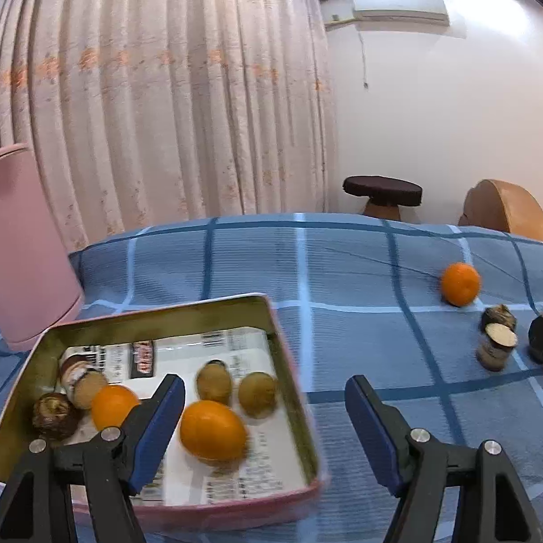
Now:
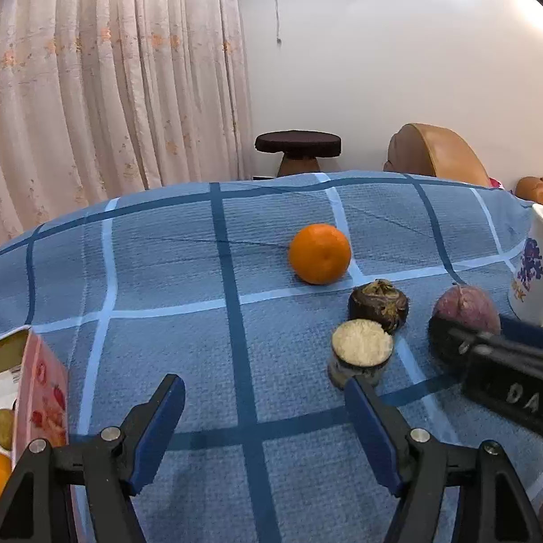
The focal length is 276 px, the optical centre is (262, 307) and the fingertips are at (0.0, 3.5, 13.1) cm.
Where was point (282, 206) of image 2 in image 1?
[432, 247]
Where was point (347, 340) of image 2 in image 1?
[495, 331]
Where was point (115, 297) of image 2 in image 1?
[309, 292]
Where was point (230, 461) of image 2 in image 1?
[432, 407]
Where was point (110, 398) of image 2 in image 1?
[330, 364]
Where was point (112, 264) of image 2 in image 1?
[305, 265]
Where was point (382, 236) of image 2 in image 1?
[492, 278]
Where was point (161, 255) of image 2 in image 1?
[349, 266]
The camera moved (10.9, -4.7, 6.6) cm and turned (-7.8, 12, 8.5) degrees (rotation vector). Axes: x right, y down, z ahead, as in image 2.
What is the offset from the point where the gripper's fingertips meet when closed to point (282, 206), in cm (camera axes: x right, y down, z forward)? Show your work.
Match in image 1: (432, 247)
Lens distortion: too large to triangulate
Estimated depth: about 23.0 cm
Right of the camera: about 1.7 cm
Down from the camera: about -8.8 cm
From the fingertips = (right, down, depth) - fingertips = (1.7, -8.8, 23.0) - (0.0, 3.5, 13.1) = (1.7, -12.3, 9.9) cm
Between the fingers? no
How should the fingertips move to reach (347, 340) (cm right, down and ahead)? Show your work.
Match in image 1: (495, 331)
Lens distortion: significant, but it mostly cancels in the depth
Without the rotation = (495, 331) rotated by (7.8, -12, -8.5) degrees = (409, 266)
Shift in y = 266 - 340 = -74 px
Pixels from centre = 266 - 307 = -41 px
Depth = (focal length * move down - pixels from centre * move ahead) / shift = (276 * (-4.7) - (-41) * 6.6) / (-74) = (-1297.2 - (-270.6)) / (-74) = -1026.6 / (-74) = 13.9 cm
Right of the camera: about 4.5 cm
Down from the camera: about 1.7 cm
From the fingertips = (right, down, depth) - fingertips = (4.5, 1.7, 13.9) - (0.0, 3.5, 13.1) = (4.5, -1.8, 0.8) cm
Between the fingers? maybe
